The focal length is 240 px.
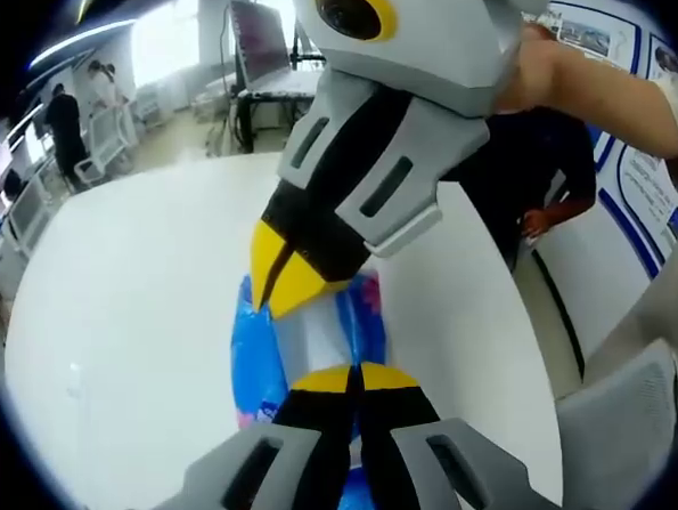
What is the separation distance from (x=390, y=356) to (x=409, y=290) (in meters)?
0.08

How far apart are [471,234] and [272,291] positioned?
0.984 ft

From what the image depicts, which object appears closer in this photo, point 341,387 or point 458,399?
point 341,387

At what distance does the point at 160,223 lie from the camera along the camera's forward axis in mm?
301

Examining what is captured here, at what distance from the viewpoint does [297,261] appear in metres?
0.10

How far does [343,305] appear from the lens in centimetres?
12.5

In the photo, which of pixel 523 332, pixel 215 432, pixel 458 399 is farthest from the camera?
pixel 523 332

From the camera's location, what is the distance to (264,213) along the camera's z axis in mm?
108

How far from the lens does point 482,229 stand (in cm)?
31.7

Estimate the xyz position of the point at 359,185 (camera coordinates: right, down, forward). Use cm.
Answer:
(0.7, -2.6, 8.8)

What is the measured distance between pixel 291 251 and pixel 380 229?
42 millimetres

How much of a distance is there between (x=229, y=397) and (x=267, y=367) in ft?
0.35

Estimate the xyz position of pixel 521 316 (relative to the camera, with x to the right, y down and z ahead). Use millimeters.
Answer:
(219, 75, 223)

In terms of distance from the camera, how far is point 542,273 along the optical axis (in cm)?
123.2

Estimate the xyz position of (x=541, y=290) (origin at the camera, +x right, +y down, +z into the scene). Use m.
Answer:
(1.321, 0.232, 1.152)

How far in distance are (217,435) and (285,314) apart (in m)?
0.15

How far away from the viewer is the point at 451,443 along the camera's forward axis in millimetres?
44

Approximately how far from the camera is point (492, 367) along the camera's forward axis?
18.7 centimetres

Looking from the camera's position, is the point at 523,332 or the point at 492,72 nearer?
the point at 492,72

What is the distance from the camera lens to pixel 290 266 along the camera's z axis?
0.10 meters

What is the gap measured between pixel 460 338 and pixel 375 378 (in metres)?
0.16

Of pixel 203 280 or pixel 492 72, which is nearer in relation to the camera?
pixel 492 72

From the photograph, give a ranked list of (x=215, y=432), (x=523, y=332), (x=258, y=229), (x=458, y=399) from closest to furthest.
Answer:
(x=258, y=229), (x=215, y=432), (x=458, y=399), (x=523, y=332)
